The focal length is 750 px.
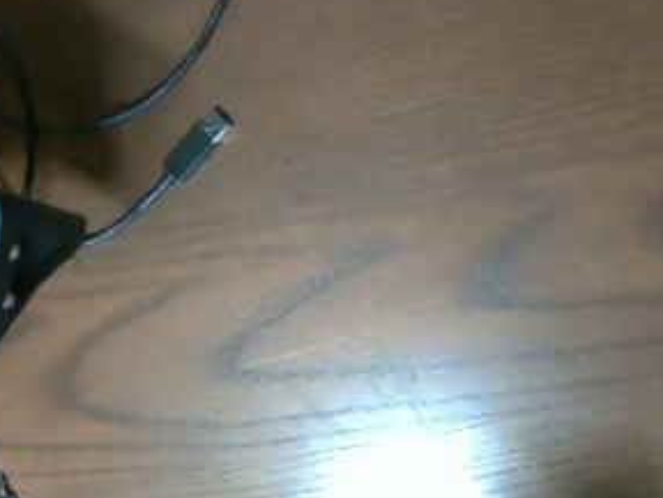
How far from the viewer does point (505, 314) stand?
1.193ft

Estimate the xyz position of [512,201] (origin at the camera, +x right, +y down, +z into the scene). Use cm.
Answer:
(8.8, -2.3, 35.9)

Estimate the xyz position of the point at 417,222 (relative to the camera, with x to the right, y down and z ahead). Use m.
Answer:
(0.043, -0.013, 0.370)

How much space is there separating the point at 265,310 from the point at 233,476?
0.303 ft

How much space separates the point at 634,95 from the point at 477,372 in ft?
0.497

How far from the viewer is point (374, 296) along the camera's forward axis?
37.7 centimetres

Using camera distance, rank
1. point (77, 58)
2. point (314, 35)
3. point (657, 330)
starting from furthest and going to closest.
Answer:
point (77, 58) → point (314, 35) → point (657, 330)

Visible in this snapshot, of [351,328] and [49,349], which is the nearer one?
[351,328]

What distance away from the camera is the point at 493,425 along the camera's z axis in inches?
14.48

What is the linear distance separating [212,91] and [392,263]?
0.419ft

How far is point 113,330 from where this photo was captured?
40.9 cm

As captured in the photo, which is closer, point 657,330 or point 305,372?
point 657,330

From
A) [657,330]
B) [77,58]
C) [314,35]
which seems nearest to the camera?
[657,330]

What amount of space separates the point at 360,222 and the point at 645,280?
0.140 metres

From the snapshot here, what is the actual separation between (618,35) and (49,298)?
32.3 centimetres

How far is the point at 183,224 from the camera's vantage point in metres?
0.397

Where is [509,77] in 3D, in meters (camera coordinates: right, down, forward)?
(0.086, -0.082, 0.356)

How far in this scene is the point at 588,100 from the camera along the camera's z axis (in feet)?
1.144

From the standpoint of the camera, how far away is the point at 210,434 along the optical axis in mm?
401

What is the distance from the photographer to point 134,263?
40.4 cm

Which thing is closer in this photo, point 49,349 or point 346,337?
point 346,337

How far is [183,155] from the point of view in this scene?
1.278ft

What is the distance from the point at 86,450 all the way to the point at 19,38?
0.746 ft
